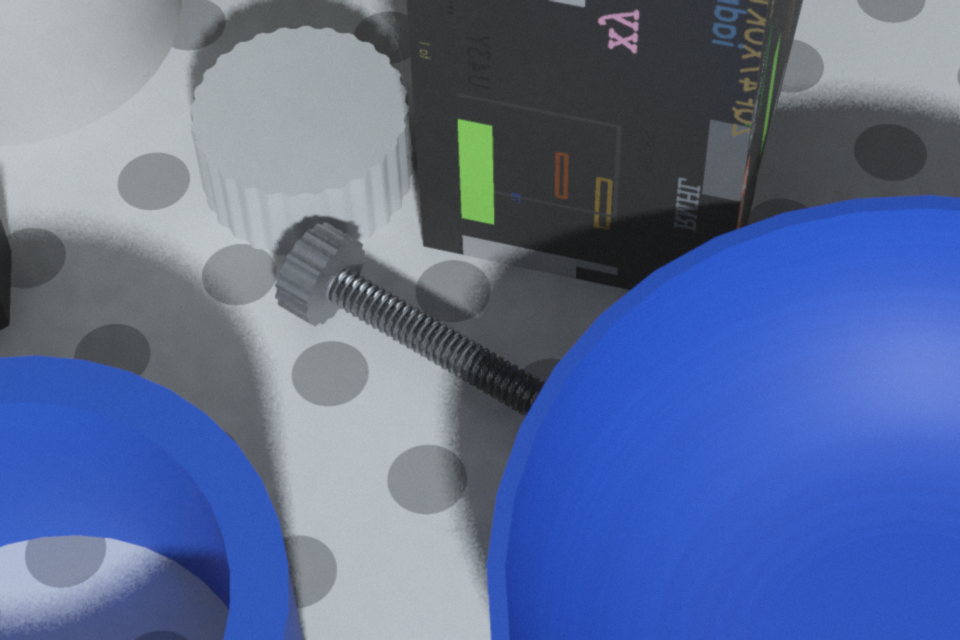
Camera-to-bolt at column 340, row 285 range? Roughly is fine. 42 cm
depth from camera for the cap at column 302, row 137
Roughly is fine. 43 cm
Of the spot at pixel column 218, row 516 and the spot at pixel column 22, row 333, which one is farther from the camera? the spot at pixel column 22, row 333
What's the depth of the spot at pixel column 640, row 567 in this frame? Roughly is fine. 39 cm
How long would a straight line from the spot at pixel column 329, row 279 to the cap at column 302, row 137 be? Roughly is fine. 3 cm
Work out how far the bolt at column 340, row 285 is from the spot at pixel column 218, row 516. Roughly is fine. 8 cm
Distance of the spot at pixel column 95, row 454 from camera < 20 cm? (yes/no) no
